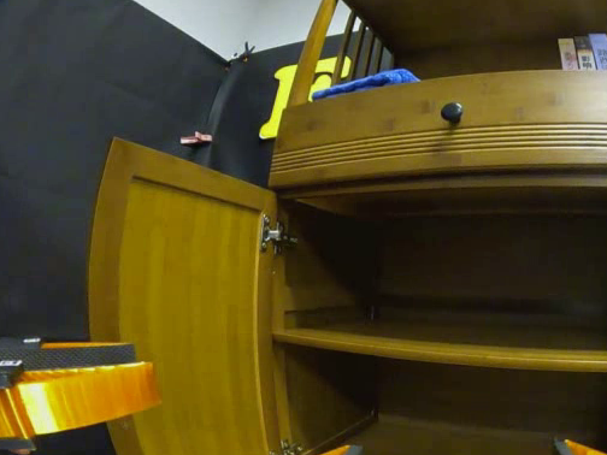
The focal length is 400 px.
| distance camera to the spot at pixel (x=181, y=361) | 0.395 m |
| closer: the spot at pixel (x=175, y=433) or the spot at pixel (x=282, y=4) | the spot at pixel (x=175, y=433) |
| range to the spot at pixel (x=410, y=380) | 0.725 m |
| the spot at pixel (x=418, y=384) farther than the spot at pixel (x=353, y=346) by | 0.272 m |
